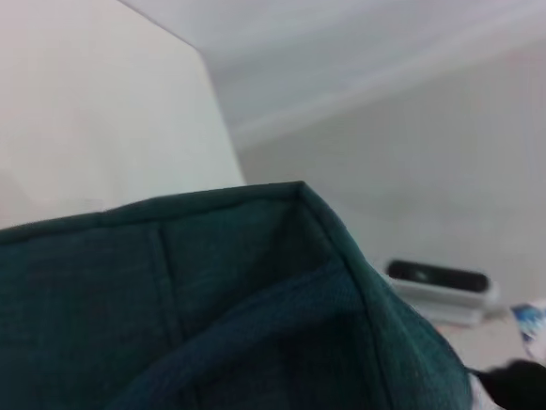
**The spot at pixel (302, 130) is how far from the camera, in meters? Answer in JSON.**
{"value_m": 1.552}

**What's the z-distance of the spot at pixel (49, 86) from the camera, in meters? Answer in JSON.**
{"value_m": 0.438}

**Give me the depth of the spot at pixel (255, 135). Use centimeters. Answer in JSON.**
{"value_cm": 145.7}

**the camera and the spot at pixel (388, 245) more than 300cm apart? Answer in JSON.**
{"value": false}

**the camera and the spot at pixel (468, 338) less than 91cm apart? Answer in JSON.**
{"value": false}

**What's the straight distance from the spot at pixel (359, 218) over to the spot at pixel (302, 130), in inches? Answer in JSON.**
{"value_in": 11.5}

